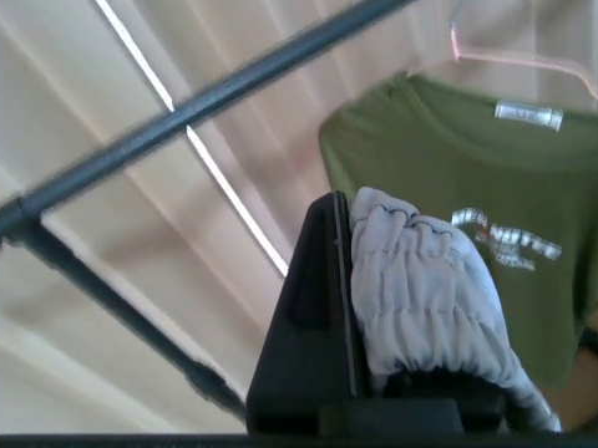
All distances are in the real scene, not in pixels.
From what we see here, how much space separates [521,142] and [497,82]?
0.070 meters

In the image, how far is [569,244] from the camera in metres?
0.465

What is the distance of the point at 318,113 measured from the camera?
64.8 centimetres

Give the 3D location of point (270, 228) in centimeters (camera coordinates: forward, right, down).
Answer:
(72.7, -5.1, 0.8)

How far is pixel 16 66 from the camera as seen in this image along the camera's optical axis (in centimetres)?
52.6

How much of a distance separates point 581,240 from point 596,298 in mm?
107

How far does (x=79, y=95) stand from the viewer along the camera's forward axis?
56.7cm

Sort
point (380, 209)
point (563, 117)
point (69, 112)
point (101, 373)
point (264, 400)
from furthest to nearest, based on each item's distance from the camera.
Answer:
point (101, 373) → point (69, 112) → point (563, 117) → point (380, 209) → point (264, 400)

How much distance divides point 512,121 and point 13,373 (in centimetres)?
91.8

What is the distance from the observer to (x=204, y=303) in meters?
0.826

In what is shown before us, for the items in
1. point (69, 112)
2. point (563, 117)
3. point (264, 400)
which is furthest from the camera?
point (69, 112)

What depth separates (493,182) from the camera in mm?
465

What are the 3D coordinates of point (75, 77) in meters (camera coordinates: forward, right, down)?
(0.550, -0.295, -0.194)

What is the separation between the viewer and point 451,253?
9.2 centimetres

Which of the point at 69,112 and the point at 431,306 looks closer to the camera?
the point at 431,306

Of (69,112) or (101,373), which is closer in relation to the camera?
(69,112)

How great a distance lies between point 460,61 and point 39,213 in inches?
15.75

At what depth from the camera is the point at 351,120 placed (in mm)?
520

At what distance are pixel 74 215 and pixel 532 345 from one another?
0.737 m

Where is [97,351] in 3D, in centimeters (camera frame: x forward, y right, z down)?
(76.3, -37.0, 23.5)

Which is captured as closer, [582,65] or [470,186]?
[470,186]

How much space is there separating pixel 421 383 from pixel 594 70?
1.039 meters

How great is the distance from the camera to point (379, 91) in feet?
1.523
